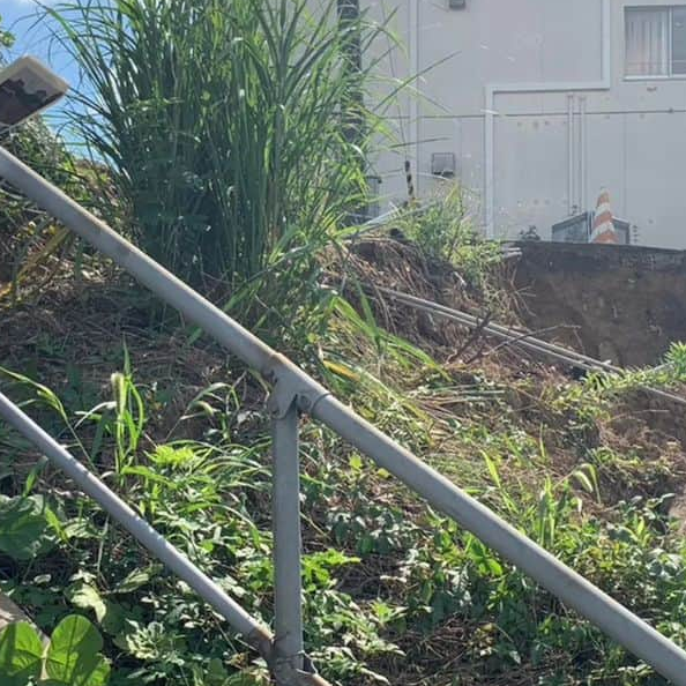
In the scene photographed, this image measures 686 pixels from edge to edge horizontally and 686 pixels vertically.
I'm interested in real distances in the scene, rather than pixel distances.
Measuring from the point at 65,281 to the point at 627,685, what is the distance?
2386 mm

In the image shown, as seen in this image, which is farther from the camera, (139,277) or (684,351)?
(684,351)

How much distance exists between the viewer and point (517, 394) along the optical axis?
5249mm

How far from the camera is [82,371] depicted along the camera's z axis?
356 centimetres

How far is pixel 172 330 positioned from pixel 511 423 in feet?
5.31

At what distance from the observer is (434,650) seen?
2.98m

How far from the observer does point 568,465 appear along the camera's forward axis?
492cm

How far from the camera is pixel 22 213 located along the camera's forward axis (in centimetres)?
455

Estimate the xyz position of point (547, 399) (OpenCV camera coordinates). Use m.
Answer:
(0.94, 0.26, 5.36)

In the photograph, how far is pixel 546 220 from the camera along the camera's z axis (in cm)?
1614

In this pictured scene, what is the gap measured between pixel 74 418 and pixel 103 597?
0.78 metres

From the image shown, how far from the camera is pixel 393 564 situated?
10.6ft

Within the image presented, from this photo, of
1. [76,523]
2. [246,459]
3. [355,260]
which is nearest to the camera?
[76,523]

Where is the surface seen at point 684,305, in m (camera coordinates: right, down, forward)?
(2.79, -0.31, 9.56)

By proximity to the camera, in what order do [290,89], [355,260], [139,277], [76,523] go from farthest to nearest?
[355,260], [290,89], [76,523], [139,277]

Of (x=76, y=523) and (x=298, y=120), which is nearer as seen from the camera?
(x=76, y=523)

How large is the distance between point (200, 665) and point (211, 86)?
2081 millimetres

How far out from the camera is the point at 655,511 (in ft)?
15.2

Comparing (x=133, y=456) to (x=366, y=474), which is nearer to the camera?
(x=133, y=456)

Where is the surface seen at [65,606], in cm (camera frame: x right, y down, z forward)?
(-61, 58, 262)

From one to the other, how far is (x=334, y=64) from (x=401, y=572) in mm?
1795

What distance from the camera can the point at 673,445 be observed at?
237 inches

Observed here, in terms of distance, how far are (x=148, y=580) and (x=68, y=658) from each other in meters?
0.38
